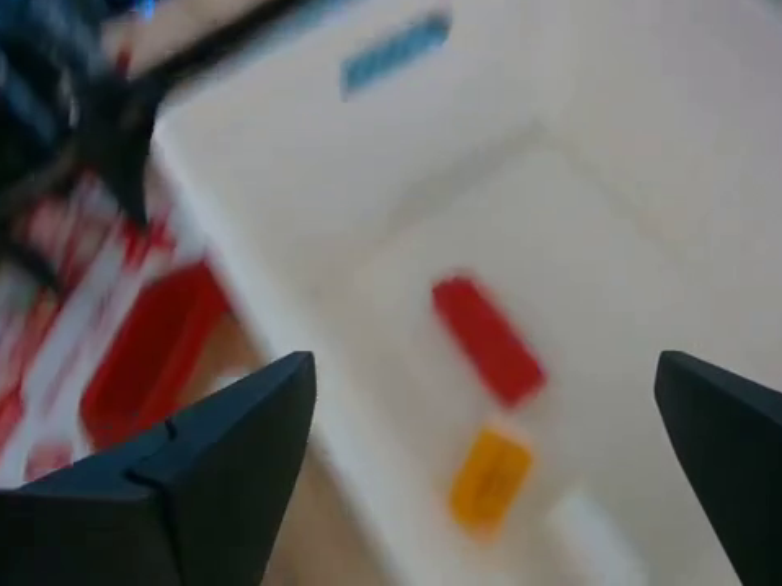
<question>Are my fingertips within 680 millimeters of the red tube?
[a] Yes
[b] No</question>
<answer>a</answer>
